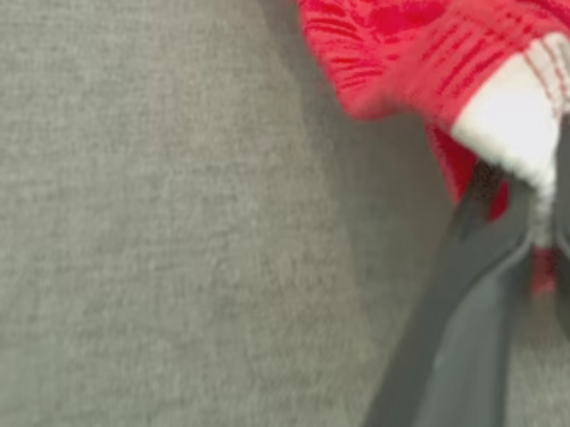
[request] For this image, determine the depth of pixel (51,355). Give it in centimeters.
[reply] Estimated at 13.5 centimeters.
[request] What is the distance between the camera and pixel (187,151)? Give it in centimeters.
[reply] Somewhere near 16.0 centimeters.
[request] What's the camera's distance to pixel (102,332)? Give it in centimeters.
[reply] It's 13.7 centimeters away.
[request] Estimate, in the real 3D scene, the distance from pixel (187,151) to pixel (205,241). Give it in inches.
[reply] Looks like 0.9 inches.
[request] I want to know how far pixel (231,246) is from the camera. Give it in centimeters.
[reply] It's roughly 14.8 centimeters from the lens.
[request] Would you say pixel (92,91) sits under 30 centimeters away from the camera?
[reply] yes
